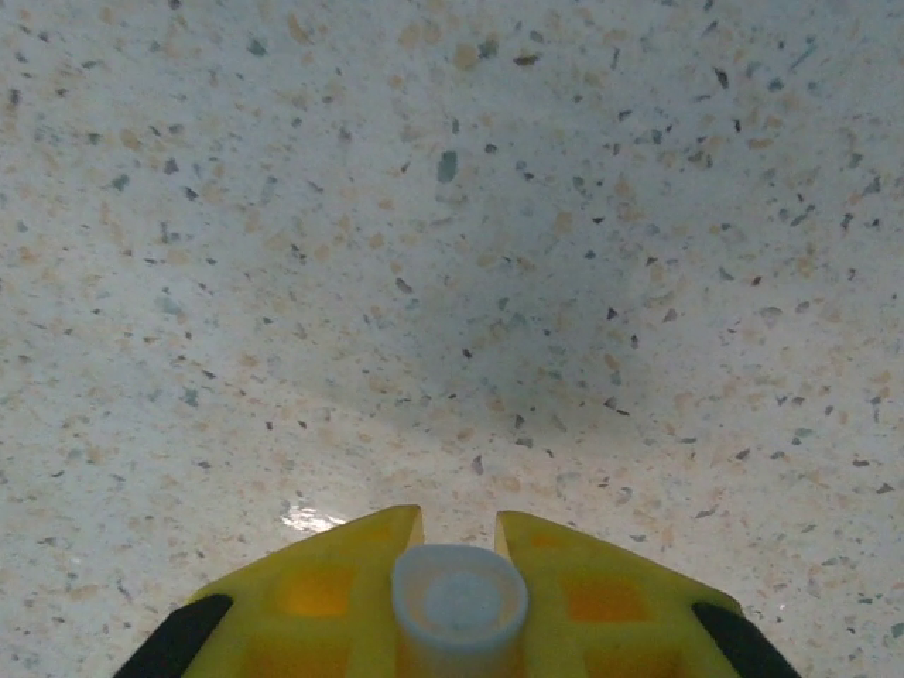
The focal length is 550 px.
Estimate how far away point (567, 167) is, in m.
0.094
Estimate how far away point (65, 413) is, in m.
0.117
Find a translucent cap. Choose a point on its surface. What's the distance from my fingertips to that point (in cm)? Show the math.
Where the fingertips would meet: pixel (459, 540), depth ~ 9.3 cm
Translucent cap: pixel (459, 596), depth ~ 6.2 cm
Forward = object depth - fingertip depth = 6.2 - 9.3 = -3.1 cm
Right of the fingertips ~ 0.0 cm
Down from the fingertips ~ -0.5 cm
Distance = sqrt(forward**2 + right**2 + down**2) = sqrt((-3.1)**2 + 0.0**2 + (-0.5)**2) = 3.1 cm
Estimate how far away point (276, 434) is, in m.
0.113
